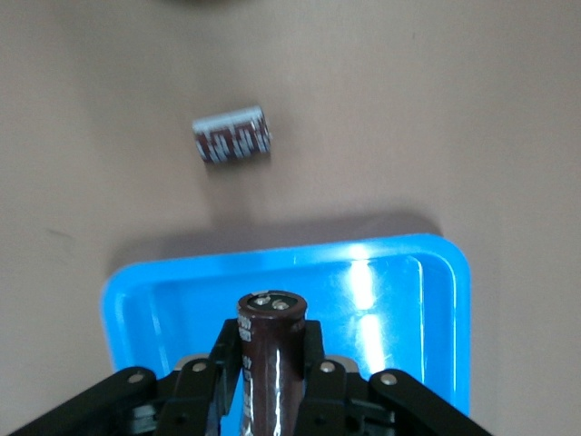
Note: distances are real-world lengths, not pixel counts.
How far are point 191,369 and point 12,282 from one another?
0.789ft

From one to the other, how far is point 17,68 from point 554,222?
0.407m

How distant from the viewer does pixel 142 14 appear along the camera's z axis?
23.4cm

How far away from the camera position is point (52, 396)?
294mm

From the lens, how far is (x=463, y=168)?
10.25 inches

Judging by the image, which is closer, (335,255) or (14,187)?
(335,255)

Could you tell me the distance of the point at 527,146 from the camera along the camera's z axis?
0.847 feet

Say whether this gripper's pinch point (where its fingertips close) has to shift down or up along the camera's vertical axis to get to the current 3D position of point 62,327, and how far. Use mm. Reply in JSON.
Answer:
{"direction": "down", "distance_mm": 23}

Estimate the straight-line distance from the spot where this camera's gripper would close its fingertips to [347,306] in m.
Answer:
0.126

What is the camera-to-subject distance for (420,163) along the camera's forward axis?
0.259m

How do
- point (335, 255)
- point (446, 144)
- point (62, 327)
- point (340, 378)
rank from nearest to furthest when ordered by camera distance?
point (340, 378) < point (335, 255) < point (446, 144) < point (62, 327)

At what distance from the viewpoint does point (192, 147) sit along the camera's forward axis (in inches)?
9.96

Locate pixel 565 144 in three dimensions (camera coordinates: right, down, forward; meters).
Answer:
(0.201, -0.057, 0.259)

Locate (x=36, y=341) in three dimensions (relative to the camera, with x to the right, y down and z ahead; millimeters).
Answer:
(-208, 97, 283)

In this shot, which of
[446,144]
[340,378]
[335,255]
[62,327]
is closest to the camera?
[340,378]

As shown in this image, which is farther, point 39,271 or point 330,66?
point 39,271

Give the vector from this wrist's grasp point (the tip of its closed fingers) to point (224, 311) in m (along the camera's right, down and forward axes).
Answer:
(-0.044, 0.008, 0.113)

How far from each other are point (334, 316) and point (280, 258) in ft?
0.259

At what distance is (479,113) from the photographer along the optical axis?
0.252 metres

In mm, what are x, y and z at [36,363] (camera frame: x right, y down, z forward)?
(-211, 117, 287)

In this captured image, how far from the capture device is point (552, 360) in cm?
29.8

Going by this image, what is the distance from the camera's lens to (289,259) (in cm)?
23.6

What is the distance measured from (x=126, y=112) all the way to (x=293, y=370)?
210 mm

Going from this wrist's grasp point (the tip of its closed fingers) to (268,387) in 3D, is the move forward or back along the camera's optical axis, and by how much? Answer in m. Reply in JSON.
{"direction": "back", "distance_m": 0.025}

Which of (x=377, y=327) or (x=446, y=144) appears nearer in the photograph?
(x=446, y=144)

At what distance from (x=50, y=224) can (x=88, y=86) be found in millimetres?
106

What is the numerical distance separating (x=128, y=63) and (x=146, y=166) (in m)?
0.071
